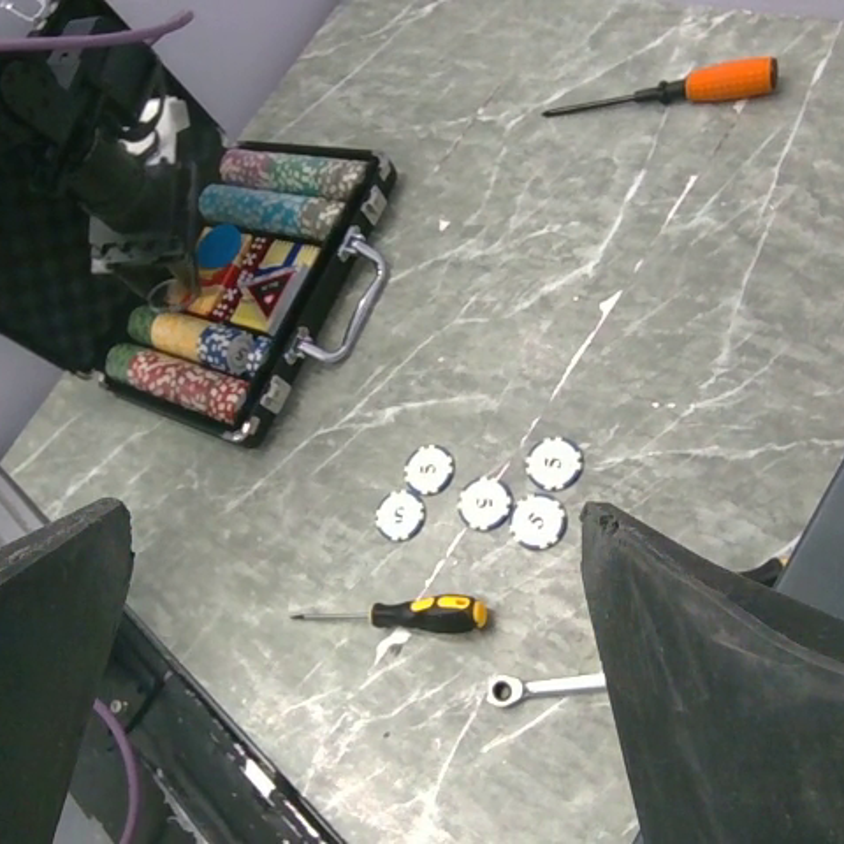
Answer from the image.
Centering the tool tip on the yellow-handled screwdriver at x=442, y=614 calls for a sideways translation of 46 mm right.
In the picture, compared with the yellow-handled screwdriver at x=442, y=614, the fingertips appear higher.
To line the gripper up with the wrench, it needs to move 89 mm right.
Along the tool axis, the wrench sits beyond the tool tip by 103 mm.
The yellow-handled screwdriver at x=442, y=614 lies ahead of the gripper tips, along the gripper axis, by 147 mm.
